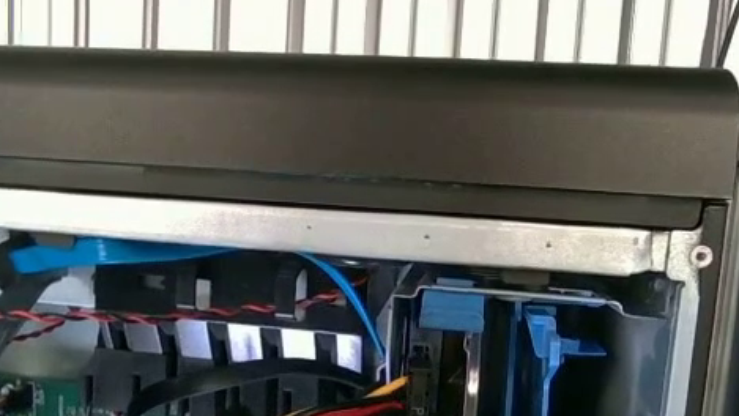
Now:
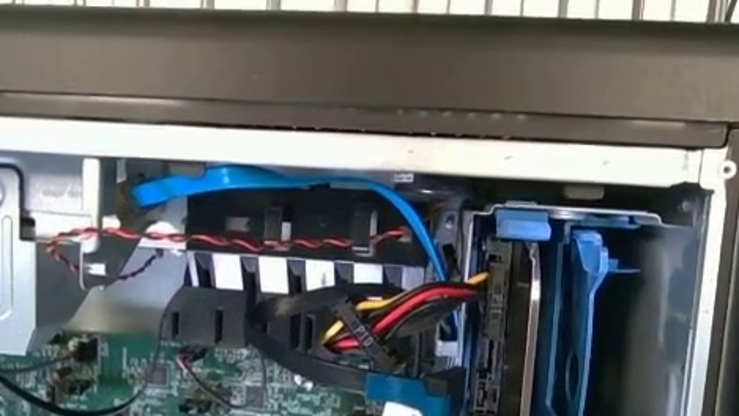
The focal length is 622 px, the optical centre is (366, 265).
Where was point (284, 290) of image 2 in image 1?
[207, 355]
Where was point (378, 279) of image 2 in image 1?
[310, 348]
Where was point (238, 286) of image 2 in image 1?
[157, 349]
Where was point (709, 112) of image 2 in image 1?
[679, 185]
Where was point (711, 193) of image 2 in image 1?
[681, 283]
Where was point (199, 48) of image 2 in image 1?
[58, 98]
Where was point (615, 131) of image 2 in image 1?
[561, 206]
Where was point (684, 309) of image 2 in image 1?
[653, 410]
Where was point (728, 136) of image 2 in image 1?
[703, 214]
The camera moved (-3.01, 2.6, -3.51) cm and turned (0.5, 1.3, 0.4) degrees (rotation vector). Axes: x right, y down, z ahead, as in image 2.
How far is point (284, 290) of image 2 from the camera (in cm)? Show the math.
In image 1: (207, 355)
Lens distortion: small
With the camera's turn undone = (207, 355) rotated by (-0.5, -1.3, -0.4) degrees = (192, 362)
Shift in x = 192 - 284 = -92 px
Pixels from centre = 192 - 366 = -174 px
Depth = (focal length × move right - pixels from centre × move ahead) / shift = (622 × (-3.01) - (-174) × (-3.51)) / (-92) = (-1872.22 - 610.74) / (-92) = -2482.96 / (-92) = 27.0 cm
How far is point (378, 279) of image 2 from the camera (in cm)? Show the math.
In image 1: (310, 348)
Lens distortion: small
With the camera's turn undone = (310, 348) rotated by (-0.5, -1.3, -0.4) degrees = (296, 354)
Shift in x = 296 - 378 = -82 px
Pixels from centre = 296 - 366 = -70 px
Depth = (focal length × move right - pixels from centre × move ahead) / shift = (622 × (-3.01) - (-70) × (-3.51)) / (-82) = (-1872.22 - 245.7) / (-82) = -2117.92 / (-82) = 25.8 cm
